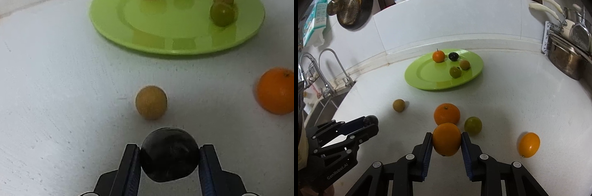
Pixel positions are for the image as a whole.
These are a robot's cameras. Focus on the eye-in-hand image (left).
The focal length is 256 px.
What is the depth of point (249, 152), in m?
0.181
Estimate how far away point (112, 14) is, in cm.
29.0
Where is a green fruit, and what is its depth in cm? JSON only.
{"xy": [223, 14], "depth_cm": 27.4}
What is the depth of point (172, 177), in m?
0.112
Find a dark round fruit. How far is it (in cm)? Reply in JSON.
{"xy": [169, 155], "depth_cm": 10.9}
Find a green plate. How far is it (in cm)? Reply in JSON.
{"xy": [131, 17], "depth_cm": 30.1}
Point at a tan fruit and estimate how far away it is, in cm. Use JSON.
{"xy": [150, 102], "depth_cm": 19.2}
